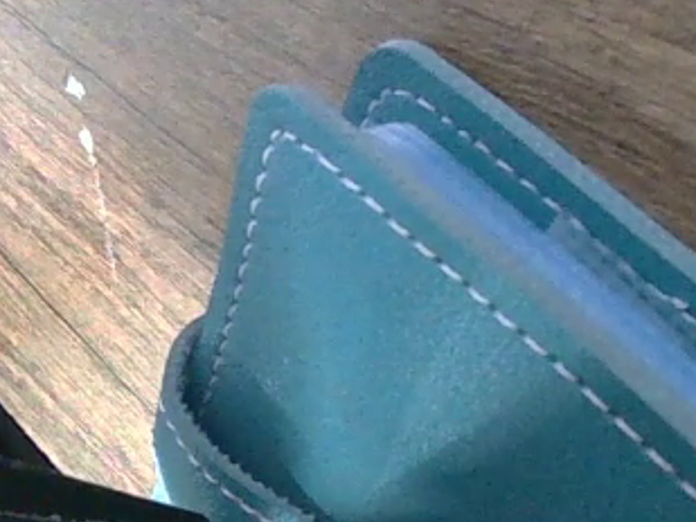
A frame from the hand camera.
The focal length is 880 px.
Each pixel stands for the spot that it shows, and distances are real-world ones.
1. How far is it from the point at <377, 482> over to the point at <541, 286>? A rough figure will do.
3 cm
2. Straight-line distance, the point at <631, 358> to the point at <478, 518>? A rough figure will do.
2 cm
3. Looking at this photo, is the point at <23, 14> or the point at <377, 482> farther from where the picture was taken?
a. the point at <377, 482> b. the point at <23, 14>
b
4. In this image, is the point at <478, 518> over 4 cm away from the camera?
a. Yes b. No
a
